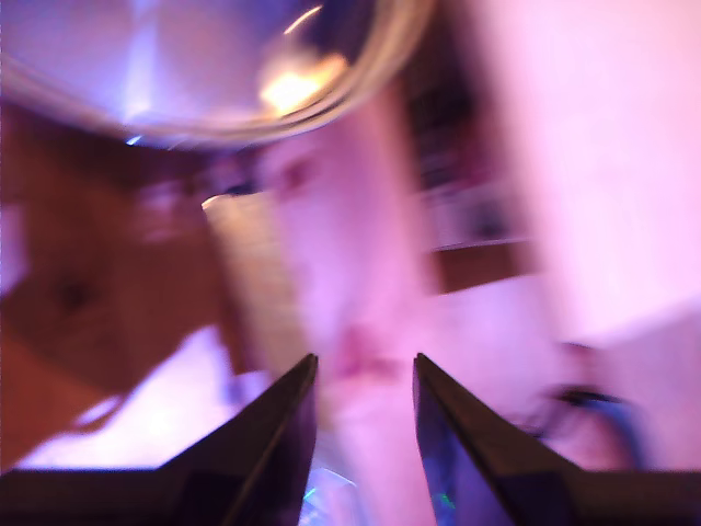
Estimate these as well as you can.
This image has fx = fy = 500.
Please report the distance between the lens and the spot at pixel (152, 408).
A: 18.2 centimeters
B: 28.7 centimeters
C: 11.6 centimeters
B: 28.7 centimeters
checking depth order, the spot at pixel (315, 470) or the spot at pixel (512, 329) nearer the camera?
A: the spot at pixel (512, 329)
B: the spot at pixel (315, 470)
B: the spot at pixel (315, 470)
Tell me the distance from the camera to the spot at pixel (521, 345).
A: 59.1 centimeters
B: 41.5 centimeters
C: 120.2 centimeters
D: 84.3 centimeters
B: 41.5 centimeters
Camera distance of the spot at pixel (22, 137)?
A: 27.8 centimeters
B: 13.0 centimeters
A: 27.8 centimeters
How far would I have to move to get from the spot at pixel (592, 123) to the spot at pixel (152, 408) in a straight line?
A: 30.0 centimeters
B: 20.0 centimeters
A: 30.0 centimeters
